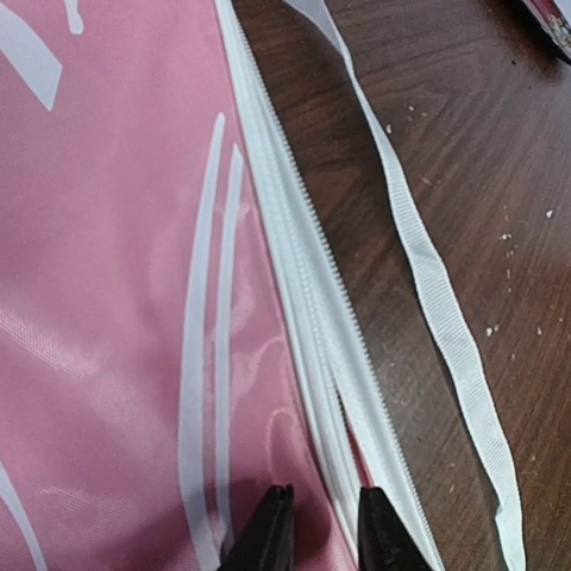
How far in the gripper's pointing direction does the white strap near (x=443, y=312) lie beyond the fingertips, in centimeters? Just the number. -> 6.4
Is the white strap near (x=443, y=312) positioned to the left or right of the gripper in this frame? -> right
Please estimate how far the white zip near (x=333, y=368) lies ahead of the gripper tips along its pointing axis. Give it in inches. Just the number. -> 1.1
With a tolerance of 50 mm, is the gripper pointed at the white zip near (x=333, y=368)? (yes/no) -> yes
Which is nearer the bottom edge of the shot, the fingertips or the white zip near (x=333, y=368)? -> the fingertips
